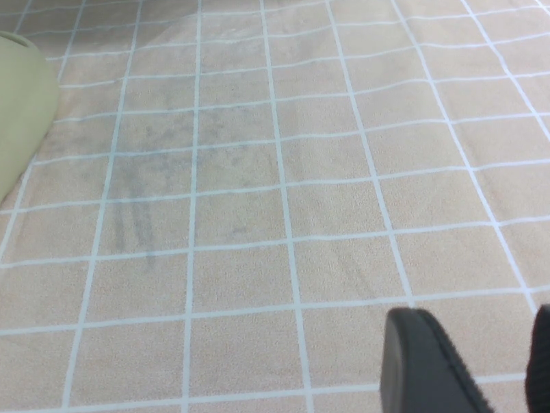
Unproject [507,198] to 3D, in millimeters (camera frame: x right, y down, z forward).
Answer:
(131, -4, 361)

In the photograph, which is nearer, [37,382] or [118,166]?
[37,382]

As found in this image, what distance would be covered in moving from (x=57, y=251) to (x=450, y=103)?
275 millimetres

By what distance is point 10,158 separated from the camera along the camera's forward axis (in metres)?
0.37

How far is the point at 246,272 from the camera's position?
33.4cm

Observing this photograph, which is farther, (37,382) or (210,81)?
(210,81)

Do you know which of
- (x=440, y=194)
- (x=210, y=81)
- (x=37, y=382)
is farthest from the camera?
(x=210, y=81)

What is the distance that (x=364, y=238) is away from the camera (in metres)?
0.35

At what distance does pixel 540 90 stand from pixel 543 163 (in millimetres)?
78

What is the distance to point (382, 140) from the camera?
0.41 m

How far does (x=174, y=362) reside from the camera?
296mm

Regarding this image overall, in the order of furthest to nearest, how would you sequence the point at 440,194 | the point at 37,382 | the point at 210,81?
the point at 210,81 > the point at 440,194 > the point at 37,382

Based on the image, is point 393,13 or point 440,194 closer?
point 440,194

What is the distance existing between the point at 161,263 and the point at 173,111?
15.1 centimetres

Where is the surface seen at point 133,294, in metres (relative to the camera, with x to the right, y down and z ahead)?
(-0.076, 0.047, 0.329)

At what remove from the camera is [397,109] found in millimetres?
432

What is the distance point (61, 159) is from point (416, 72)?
0.862 ft

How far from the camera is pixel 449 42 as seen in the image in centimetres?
49.0

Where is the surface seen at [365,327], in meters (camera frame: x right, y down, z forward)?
(0.043, 0.058, 0.302)

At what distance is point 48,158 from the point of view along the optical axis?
0.42m

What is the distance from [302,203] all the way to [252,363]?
0.11 metres

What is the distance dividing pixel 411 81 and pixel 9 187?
0.936 feet

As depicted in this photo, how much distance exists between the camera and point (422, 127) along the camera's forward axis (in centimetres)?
41.5
